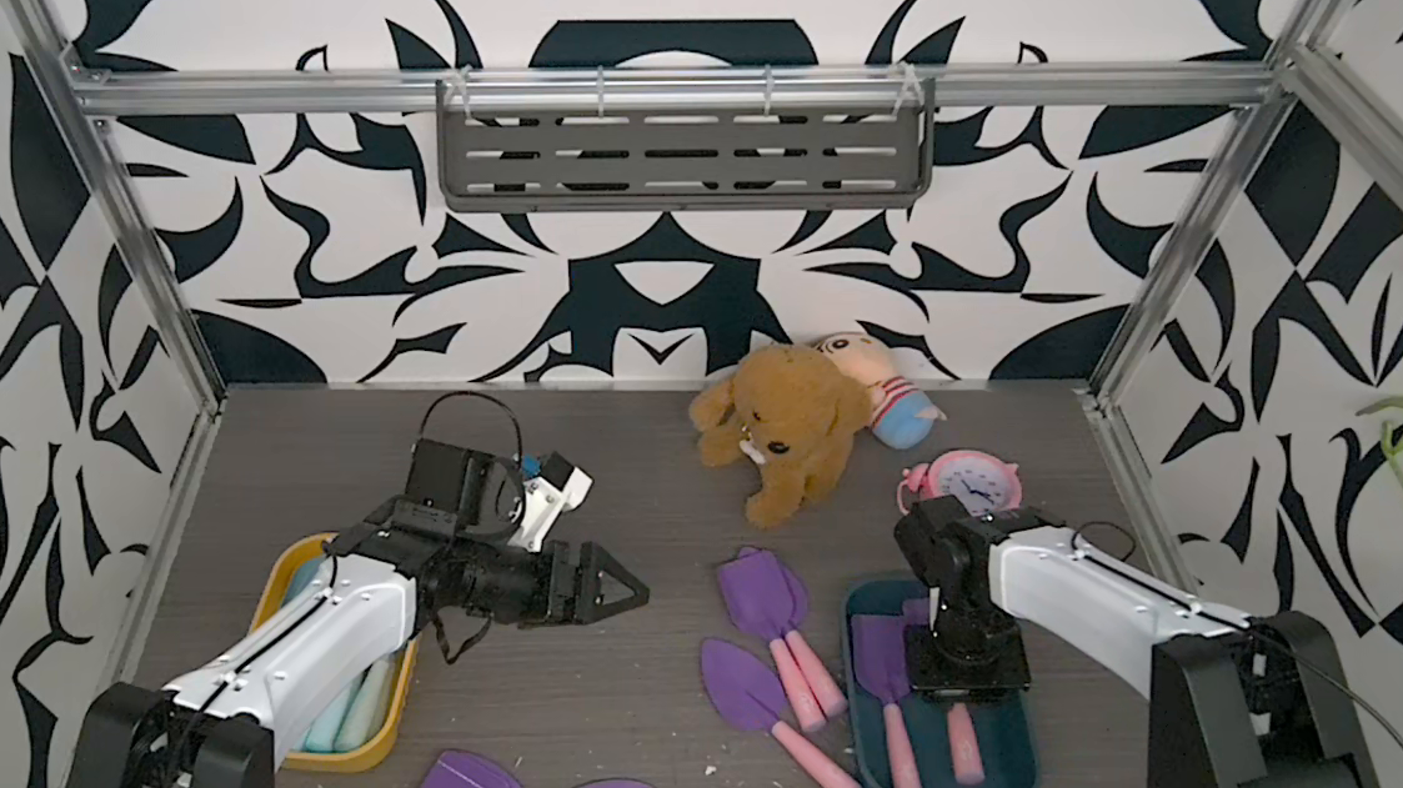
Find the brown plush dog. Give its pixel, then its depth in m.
(791, 416), 0.970 m
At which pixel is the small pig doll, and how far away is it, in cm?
(905, 416), 111.9 cm
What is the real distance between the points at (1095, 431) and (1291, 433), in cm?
27.4
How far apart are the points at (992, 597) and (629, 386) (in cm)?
68.6
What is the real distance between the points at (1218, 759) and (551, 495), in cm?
50.7
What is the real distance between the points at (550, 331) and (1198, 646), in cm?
85.4
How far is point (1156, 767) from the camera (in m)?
0.527
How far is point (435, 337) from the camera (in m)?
1.206
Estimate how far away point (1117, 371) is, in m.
1.227
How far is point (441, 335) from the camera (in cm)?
120.6
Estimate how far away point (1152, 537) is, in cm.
113.5
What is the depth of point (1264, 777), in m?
0.487
